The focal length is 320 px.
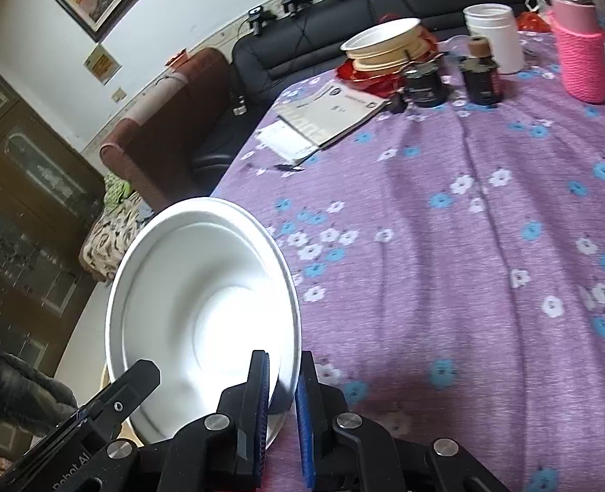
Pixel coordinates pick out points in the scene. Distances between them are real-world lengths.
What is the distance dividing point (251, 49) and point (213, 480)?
5.851ft

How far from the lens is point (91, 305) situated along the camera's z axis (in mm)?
2459

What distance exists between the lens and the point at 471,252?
0.252 metres

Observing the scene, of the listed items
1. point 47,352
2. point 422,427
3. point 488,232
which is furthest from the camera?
point 47,352

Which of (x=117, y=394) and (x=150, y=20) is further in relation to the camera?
(x=150, y=20)

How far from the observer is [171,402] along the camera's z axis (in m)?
0.158

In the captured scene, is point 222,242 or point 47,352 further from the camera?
point 47,352

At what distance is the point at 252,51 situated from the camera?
4.742 ft

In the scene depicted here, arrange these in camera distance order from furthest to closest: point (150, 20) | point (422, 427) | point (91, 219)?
point (91, 219), point (150, 20), point (422, 427)

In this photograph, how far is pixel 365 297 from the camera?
0.280 meters

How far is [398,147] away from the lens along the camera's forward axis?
1.249 feet

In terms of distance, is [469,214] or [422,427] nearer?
[422,427]

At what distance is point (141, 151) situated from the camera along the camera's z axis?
4.079 feet

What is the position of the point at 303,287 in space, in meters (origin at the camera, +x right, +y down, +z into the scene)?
(0.001, 0.042, 0.323)

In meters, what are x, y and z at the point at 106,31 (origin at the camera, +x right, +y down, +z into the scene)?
(-1.343, -1.599, 1.583)

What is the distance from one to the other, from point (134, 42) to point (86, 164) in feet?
5.496

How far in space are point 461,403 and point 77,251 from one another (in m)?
3.406

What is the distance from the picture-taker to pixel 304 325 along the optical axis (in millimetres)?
291

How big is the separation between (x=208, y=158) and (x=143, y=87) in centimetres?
128.7

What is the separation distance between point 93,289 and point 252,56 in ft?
8.663

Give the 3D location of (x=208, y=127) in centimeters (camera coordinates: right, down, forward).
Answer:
(-48.7, -64.0, 156.8)

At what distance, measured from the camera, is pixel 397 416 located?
7.86 inches

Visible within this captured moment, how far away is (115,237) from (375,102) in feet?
6.559
